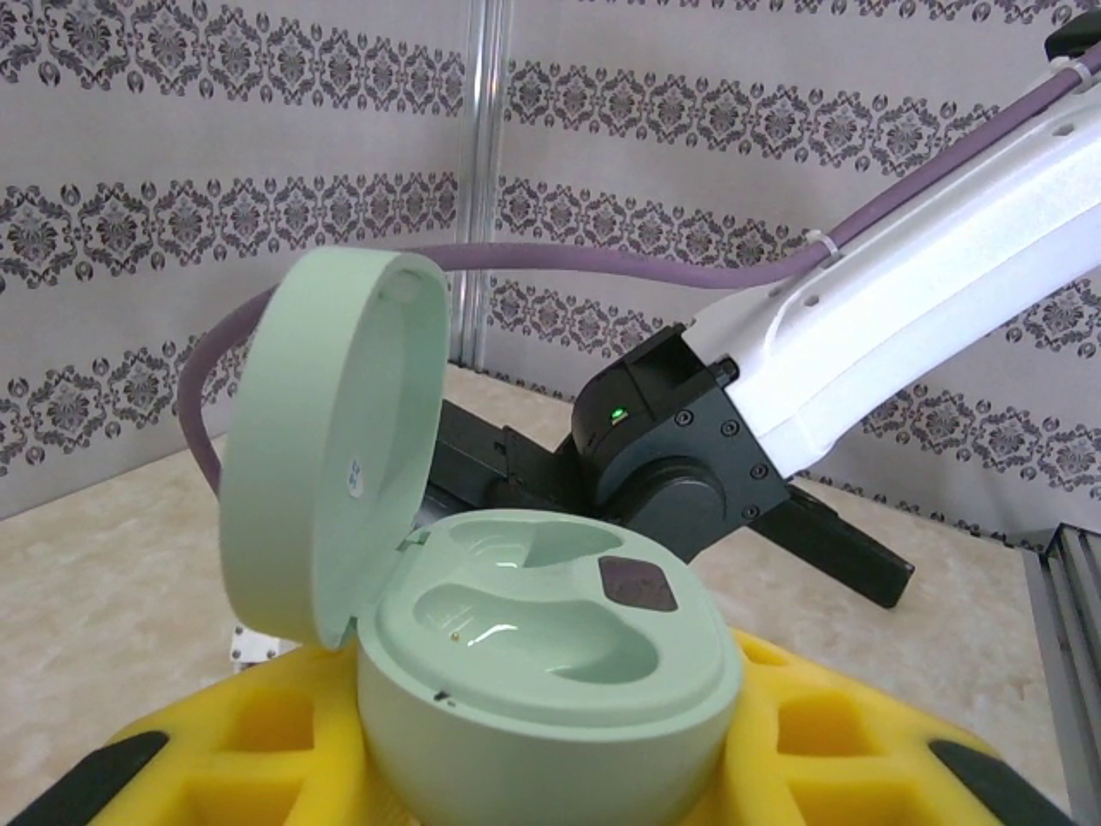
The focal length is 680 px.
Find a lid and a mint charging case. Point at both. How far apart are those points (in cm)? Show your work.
Lid: pixel (325, 455), depth ≈ 6.5 cm
Mint charging case: pixel (551, 665), depth ≈ 7.2 cm
Difference in the image plane ≈ 3.1 cm
Depth difference = 7.2 − 6.5 = 0.7 cm
Total distance = √(difference in the image plane² + depth difference²) = √(3.1² + 0.7²) = 3.2 cm
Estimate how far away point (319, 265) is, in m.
0.07
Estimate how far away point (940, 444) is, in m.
0.71
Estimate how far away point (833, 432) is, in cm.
24.5
